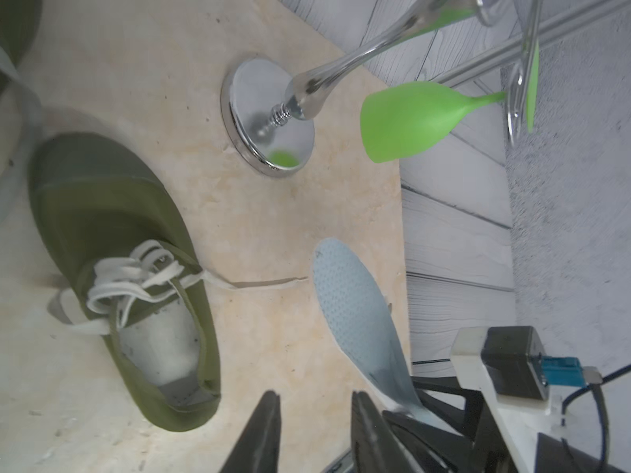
depth to pixel 167,421: 218 mm
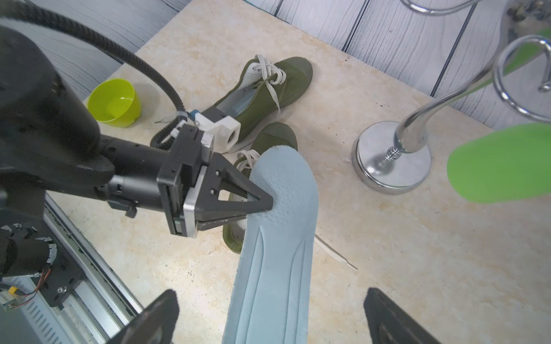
depth to pixel 356,207: 382 mm
